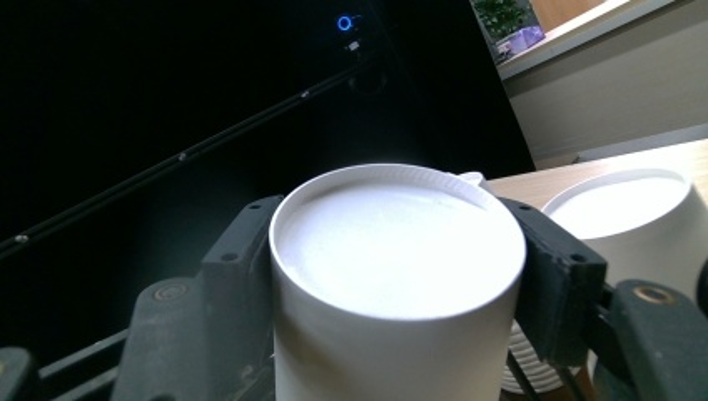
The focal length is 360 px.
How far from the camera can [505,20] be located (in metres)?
3.91

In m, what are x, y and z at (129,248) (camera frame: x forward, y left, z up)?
(1.108, 0.685, -0.144)

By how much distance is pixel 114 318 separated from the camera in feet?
3.59

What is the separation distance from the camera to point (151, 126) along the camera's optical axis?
1153 millimetres

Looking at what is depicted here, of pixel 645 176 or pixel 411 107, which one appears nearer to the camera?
pixel 645 176

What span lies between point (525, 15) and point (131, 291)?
14.802ft

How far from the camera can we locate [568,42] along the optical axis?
4.628ft

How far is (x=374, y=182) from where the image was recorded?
0.12m

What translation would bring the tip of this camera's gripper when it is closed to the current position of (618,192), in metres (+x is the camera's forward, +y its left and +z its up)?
(0.034, -0.099, 0.012)

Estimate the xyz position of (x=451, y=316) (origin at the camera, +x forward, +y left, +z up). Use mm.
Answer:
(67, -18, -21)

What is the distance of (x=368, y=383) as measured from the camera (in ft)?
0.24

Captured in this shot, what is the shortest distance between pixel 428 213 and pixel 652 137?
1.74 meters

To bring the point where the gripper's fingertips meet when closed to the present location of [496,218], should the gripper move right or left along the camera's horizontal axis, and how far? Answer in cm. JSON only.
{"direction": "right", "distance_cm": 2.8}

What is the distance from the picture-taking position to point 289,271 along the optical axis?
0.253 feet

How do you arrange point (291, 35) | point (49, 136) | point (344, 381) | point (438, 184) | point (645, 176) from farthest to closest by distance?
point (291, 35) → point (49, 136) → point (645, 176) → point (438, 184) → point (344, 381)

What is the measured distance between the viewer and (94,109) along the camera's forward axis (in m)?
1.08

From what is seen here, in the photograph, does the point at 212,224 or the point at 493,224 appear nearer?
the point at 493,224

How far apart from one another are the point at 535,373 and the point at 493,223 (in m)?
0.19

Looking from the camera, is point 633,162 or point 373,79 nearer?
point 633,162

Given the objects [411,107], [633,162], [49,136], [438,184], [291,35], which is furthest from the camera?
[411,107]

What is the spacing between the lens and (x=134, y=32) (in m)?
1.15

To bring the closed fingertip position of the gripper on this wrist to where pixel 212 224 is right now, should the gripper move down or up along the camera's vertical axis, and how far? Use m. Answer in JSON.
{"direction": "down", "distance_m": 0.070}

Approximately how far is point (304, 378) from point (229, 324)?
22 millimetres

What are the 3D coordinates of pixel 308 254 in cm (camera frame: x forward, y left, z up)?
(8.3, 1.0, -1.2)

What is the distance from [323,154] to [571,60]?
1.06 meters

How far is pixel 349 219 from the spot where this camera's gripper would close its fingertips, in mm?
21
